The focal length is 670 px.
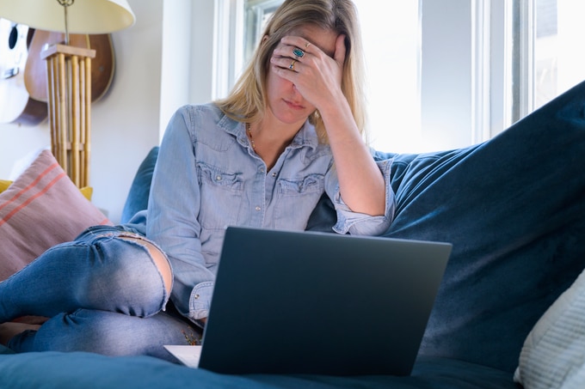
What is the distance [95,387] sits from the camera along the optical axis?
0.65m

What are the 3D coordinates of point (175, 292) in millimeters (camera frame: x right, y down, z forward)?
(-215, 181, 1215)

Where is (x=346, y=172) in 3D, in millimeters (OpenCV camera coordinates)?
(107, -44, 1337)

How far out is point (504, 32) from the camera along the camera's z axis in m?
1.70

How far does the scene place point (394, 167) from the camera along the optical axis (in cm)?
143

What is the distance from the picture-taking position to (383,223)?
1.30m

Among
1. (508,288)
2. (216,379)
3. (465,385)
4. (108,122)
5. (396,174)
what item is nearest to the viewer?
(216,379)

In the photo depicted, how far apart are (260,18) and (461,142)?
1130mm

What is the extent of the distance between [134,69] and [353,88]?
1400 mm

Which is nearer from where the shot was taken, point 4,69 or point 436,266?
point 436,266

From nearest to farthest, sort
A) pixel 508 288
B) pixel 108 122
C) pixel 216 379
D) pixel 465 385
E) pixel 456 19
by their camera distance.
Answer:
pixel 216 379, pixel 465 385, pixel 508 288, pixel 456 19, pixel 108 122

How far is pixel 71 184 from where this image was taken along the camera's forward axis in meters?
1.83

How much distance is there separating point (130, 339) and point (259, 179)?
49cm

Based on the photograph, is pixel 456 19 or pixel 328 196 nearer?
pixel 328 196

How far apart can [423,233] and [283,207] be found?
34 cm

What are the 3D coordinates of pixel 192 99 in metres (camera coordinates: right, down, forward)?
(-0.39, -0.37, 2.59)

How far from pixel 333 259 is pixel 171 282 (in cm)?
51

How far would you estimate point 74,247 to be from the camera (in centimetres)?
105

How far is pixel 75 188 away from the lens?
181cm

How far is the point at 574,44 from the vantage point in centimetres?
161

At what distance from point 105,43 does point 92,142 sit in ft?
1.43

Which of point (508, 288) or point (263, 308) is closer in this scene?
point (263, 308)

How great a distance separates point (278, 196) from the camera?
141cm
